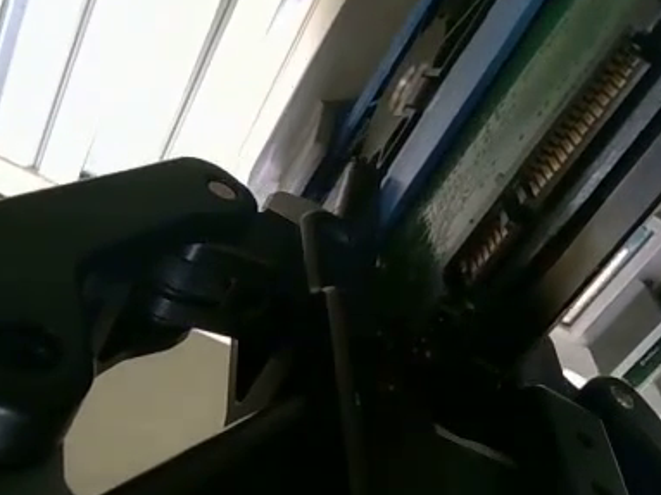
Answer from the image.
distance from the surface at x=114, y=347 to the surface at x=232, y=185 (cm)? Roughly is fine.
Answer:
Roughly 3 cm
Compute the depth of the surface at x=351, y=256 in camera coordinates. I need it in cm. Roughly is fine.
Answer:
Roughly 11 cm
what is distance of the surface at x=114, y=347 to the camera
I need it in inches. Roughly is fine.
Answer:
Roughly 4 in
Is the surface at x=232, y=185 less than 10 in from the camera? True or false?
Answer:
True
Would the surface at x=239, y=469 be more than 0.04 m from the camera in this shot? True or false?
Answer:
True
